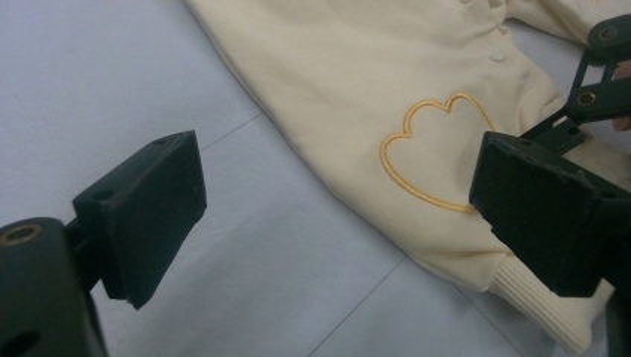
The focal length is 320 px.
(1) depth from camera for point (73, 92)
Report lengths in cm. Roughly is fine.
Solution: 15
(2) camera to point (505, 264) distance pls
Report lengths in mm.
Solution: 116
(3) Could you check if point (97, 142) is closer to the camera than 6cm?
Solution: no
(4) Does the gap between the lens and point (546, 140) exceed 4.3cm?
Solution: yes
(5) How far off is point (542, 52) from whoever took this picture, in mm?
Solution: 197
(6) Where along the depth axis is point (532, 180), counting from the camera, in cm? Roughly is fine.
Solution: 7
